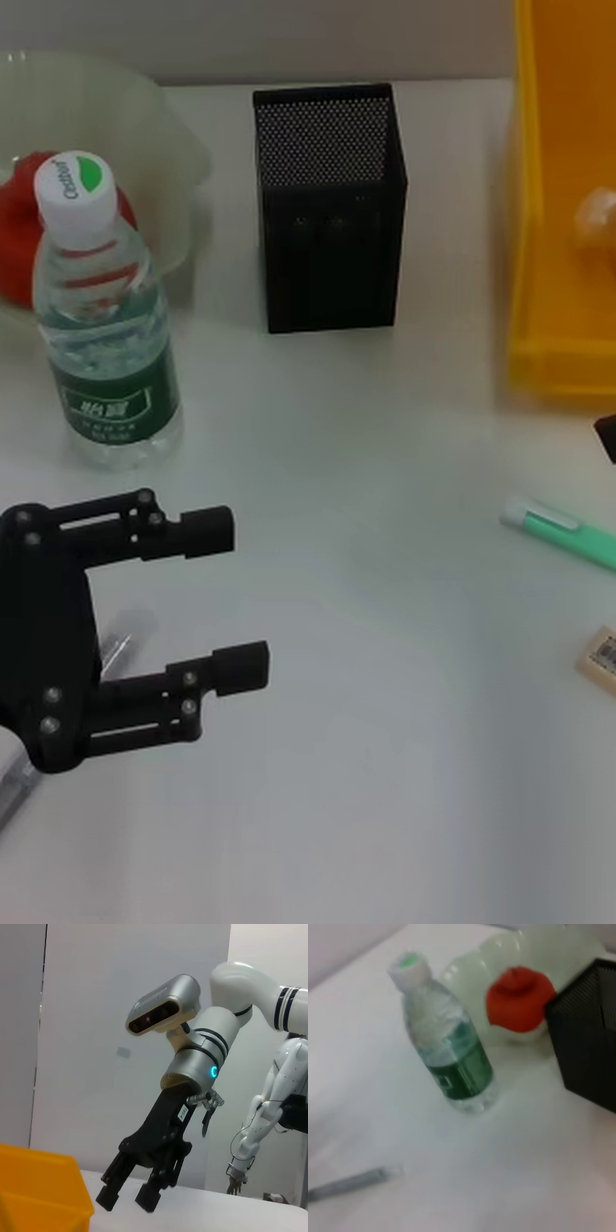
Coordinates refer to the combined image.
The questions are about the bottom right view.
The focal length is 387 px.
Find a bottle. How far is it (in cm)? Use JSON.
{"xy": [451, 1058], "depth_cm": 35.4}
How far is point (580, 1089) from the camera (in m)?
0.372
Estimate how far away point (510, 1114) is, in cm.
39.6
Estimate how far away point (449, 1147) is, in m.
0.395
